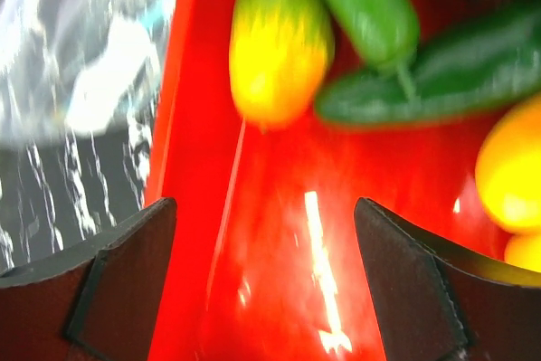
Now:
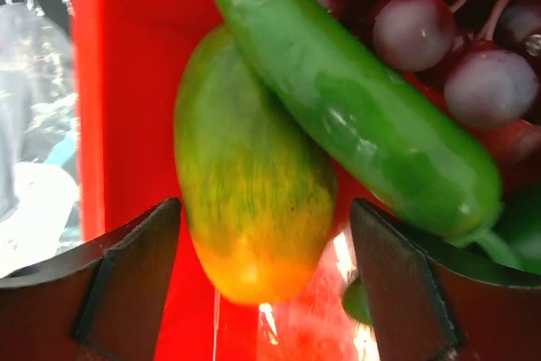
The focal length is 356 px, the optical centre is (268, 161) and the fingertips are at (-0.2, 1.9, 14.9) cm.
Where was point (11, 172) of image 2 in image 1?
[111, 23]
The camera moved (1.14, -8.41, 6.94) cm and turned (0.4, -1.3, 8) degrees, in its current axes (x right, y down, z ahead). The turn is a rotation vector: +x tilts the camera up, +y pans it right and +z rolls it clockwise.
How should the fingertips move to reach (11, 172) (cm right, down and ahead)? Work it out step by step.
Match in image 1: (111, 23)
Lens distortion: small
Without the rotation = (111, 23) rotated by (-0.4, 1.3, -8) degrees = (104, 50)
Parallax in y = 50 − 172 = -122 px
Pixels from centre = 50 − 161 = -111 px
Depth = (focal length × move down − pixels from centre × move ahead) ÷ parallax = (356 × (-8.41) − (-111) × 6.94) ÷ (-122) = (-2993.96 − (-770.34)) ÷ (-122) = -2223.62 ÷ (-122) = 18.2 cm
Right of the camera ≈ -13.4 cm
Down from the camera ≈ 0.6 cm
From the fingertips = (right, down, depth) − fingertips = (-13.4, 0.6, 18.2) − (-0.2, 1.9, 14.9) = (-13.2, -1.3, 3.3) cm
If I closed now, would that point be between the fingertips? no
